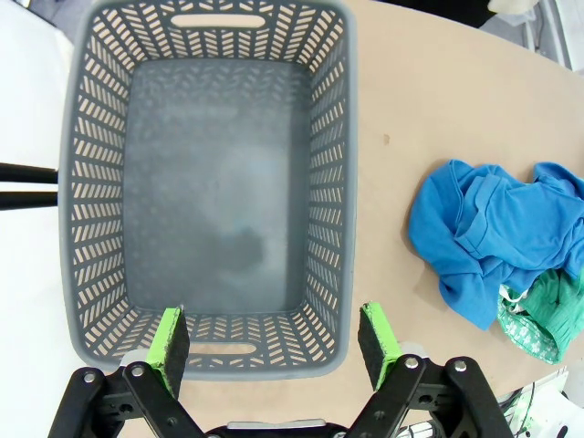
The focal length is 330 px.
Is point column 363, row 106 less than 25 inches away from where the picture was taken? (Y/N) Y
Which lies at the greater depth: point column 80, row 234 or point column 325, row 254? point column 325, row 254
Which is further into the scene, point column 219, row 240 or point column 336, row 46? point column 219, row 240
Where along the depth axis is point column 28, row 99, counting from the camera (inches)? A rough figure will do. 30 inches
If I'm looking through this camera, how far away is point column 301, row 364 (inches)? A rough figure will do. 10 inches
